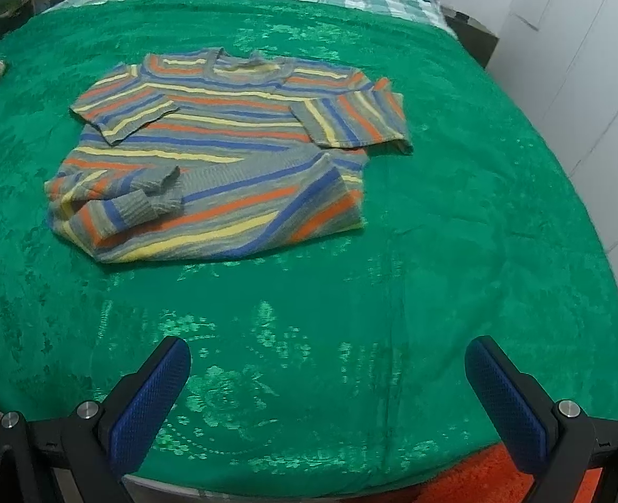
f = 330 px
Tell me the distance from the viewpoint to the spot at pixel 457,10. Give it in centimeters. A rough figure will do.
145 cm
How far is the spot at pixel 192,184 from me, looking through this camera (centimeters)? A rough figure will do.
31 cm
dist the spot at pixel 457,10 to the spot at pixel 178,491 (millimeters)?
2323 mm
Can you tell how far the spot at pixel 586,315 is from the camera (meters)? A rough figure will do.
0.28 m
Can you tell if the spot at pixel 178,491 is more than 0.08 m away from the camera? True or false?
true
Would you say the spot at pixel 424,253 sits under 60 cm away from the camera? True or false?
true
